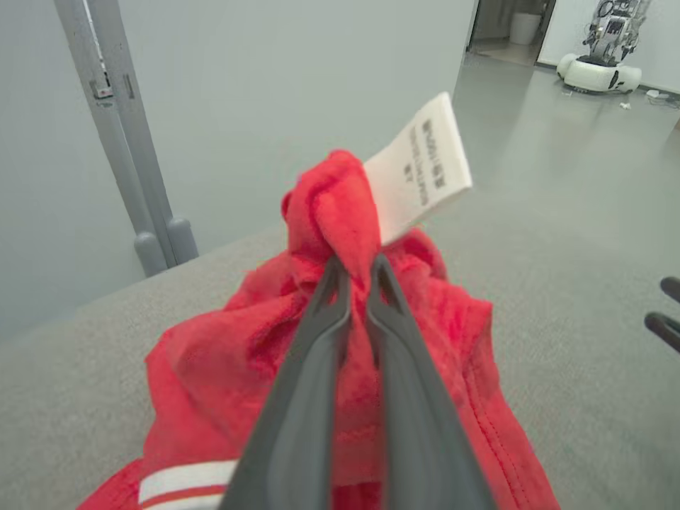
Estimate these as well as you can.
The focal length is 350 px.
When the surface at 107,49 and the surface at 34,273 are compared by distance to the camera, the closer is the surface at 107,49.
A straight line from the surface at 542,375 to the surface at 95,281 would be 698 millimeters long.
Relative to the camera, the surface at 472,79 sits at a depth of 2929 millimeters.
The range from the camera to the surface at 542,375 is 303 millimeters.
